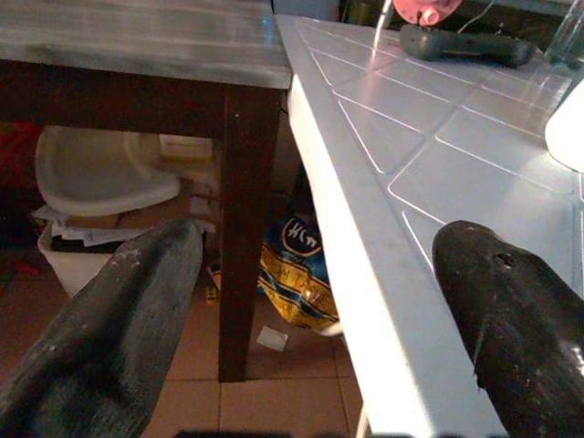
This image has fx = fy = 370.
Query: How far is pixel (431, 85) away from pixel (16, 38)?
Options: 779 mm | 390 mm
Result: 390 mm
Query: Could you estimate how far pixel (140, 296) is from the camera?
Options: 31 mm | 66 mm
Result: 66 mm
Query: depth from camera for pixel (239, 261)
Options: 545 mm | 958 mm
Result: 545 mm
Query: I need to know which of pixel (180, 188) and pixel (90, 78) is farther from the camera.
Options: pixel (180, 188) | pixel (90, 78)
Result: pixel (180, 188)
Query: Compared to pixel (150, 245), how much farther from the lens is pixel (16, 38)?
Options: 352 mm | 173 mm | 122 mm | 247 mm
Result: 247 mm
